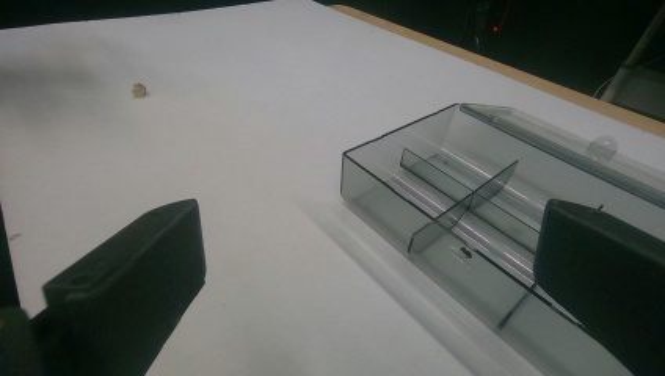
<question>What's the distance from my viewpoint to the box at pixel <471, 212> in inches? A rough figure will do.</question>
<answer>9 in</answer>
